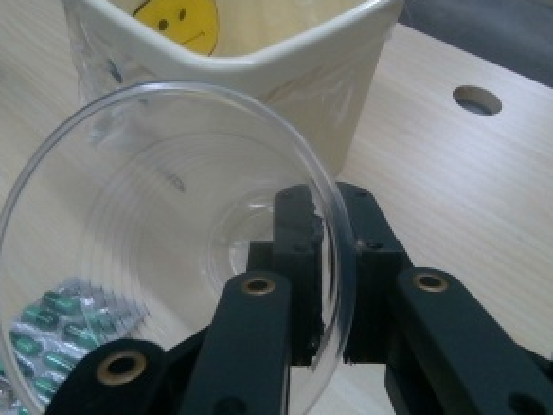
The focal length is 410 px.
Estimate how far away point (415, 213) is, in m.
0.313
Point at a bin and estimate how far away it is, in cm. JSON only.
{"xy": [269, 29], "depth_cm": 33.8}
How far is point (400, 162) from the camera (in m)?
0.348
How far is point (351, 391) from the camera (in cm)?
22.7
